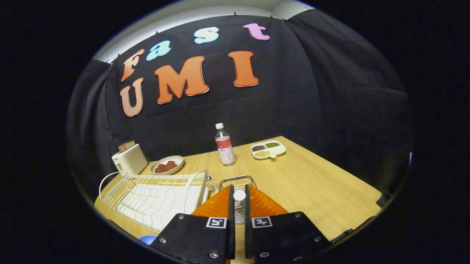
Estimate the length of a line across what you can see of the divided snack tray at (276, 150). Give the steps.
Real span ~ 15.1 cm
Opposite edges: (251, 151), (285, 147)
Span in the image = sqrt((285 - 251)**2 + (151 - 147)**2) = 34 px
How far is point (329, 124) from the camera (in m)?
0.671
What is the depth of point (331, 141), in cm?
69.0
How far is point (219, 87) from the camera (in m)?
0.627
